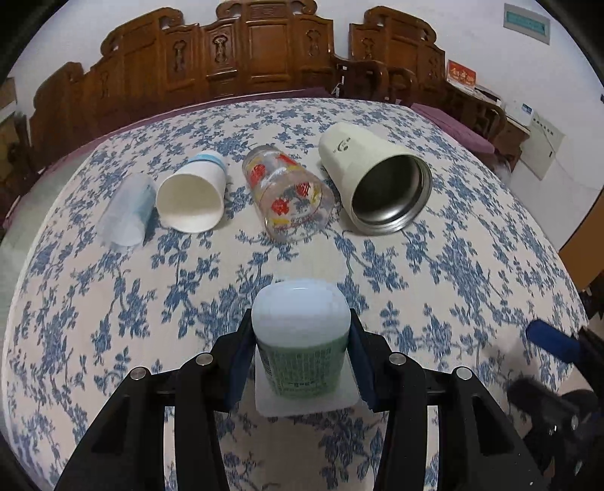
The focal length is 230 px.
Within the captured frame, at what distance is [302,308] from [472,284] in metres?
0.20

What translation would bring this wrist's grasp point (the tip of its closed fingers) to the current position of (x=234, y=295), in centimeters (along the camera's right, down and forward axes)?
(-5.6, -0.2, 5.5)

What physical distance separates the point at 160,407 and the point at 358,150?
0.762 feet

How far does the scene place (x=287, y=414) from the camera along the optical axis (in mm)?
131

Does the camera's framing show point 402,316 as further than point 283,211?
No

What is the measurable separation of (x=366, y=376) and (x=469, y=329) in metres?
0.16

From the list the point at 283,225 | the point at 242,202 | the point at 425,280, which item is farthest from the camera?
the point at 242,202

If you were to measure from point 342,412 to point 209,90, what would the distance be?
1.35 meters

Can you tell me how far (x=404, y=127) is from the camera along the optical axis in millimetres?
456

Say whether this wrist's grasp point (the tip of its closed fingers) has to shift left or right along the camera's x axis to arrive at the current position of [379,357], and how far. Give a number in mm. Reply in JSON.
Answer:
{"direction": "right", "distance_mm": 31}

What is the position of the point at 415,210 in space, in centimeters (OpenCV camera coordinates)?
(12.1, -4.9, 22.2)

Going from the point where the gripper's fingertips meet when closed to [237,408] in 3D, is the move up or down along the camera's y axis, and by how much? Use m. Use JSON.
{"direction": "down", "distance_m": 0.070}

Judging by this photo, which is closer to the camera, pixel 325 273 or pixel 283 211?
pixel 325 273

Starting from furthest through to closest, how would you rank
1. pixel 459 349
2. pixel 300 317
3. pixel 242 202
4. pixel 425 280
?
1. pixel 242 202
2. pixel 425 280
3. pixel 459 349
4. pixel 300 317

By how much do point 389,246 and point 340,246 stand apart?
51 mm

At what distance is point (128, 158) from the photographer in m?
0.35

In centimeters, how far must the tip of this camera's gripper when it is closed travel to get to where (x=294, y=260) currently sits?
8.6

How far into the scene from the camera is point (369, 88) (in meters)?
0.67

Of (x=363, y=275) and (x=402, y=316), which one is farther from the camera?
(x=363, y=275)

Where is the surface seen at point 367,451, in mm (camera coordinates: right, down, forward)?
(46, 135, 114)

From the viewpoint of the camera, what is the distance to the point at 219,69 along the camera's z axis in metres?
0.85

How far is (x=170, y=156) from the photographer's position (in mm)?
335

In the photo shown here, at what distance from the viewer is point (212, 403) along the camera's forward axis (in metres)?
0.06

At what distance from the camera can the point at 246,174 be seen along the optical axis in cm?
23.1

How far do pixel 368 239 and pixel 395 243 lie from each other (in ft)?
0.10

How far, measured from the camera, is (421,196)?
0.700ft

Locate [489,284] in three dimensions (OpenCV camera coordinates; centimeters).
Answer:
(21.2, 3.2, 19.8)
